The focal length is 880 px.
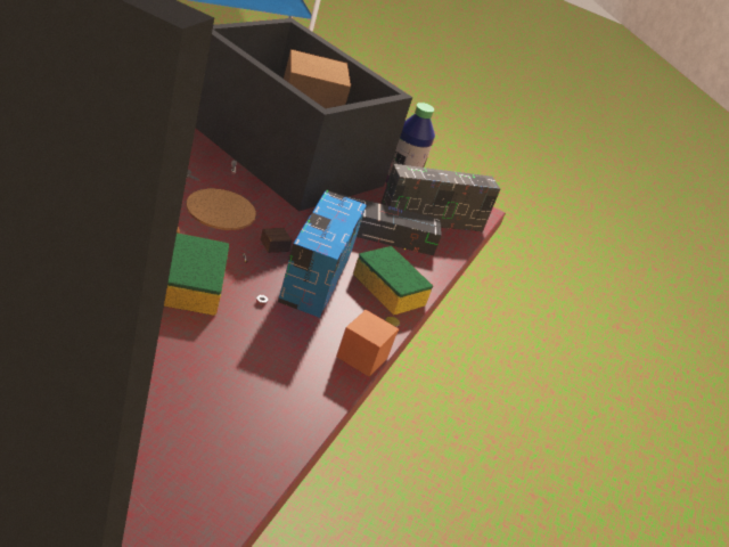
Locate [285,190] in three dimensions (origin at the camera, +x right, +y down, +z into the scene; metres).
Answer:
(-0.124, -0.130, 1.378)

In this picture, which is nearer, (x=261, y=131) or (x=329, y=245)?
(x=329, y=245)

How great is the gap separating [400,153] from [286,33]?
11.86 inches

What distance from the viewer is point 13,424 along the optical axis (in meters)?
0.459

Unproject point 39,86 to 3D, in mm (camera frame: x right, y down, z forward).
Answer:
(-129, -74, 348)

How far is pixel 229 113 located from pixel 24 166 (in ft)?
3.523

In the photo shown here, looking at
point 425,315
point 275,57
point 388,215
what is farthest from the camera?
point 275,57

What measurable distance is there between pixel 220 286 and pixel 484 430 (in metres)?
1.207

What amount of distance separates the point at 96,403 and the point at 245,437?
0.558 metres

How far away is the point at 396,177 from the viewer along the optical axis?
1.376m

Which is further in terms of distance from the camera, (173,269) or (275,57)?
(275,57)

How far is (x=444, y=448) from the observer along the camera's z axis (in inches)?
81.15

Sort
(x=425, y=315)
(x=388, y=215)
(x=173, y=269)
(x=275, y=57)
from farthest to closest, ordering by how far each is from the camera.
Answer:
(x=275, y=57)
(x=388, y=215)
(x=425, y=315)
(x=173, y=269)

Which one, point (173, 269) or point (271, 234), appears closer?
point (173, 269)

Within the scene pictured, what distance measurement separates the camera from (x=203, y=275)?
111.1cm

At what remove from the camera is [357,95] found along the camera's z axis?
58.02 inches

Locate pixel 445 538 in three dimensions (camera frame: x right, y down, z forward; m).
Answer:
(0.171, 0.557, 1.847)

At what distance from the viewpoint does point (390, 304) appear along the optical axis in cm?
121.8

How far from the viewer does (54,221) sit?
37.9 centimetres

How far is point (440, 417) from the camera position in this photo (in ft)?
7.028

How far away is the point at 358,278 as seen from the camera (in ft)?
4.136

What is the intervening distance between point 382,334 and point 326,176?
0.364 meters

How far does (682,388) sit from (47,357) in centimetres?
236.7
